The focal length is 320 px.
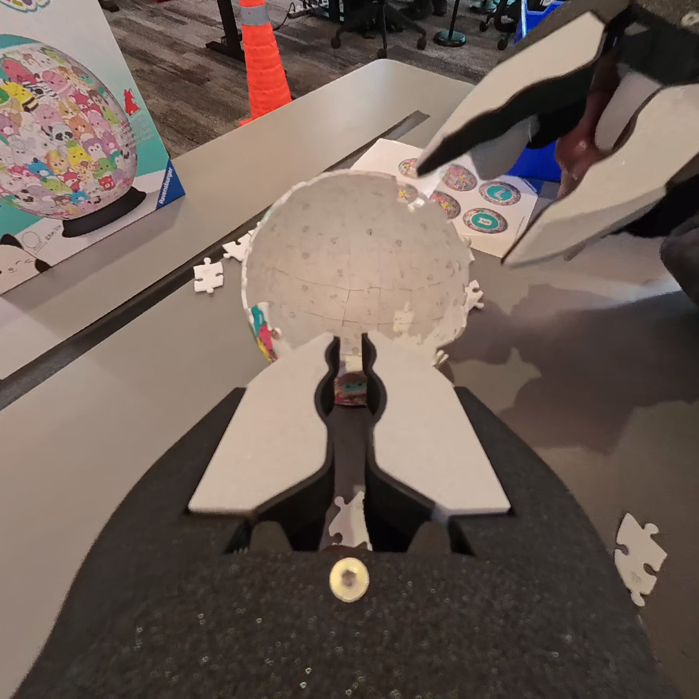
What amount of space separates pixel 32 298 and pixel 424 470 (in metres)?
0.362

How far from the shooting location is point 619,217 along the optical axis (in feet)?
0.393

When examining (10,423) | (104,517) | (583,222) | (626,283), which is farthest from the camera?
(626,283)

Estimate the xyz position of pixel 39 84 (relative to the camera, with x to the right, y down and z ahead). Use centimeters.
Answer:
(-21.9, -18.7, 23.5)

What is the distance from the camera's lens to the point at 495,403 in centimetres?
22.5

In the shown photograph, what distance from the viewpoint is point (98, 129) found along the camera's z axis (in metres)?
0.272

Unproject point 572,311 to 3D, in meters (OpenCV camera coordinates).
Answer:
(0.193, -0.032, 0.271)

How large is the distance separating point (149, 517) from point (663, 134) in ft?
0.649

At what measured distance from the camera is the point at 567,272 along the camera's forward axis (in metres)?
0.295

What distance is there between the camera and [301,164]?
390mm

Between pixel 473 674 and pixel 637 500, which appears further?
pixel 637 500

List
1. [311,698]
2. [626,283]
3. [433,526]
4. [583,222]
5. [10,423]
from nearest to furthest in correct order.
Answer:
[311,698] → [433,526] → [583,222] → [10,423] → [626,283]

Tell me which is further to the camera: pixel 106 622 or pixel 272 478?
pixel 272 478

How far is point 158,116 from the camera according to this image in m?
1.841

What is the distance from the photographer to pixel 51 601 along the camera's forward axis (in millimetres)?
166

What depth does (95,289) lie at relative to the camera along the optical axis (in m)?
0.283

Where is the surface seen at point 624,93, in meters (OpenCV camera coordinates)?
(0.130, -0.120, 0.152)

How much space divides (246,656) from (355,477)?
165mm

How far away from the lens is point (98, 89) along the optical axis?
259mm

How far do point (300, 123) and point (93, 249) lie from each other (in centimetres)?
30.6

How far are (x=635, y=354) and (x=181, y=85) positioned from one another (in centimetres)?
274.6

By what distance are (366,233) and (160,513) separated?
0.546ft

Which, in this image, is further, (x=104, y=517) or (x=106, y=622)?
(x=104, y=517)
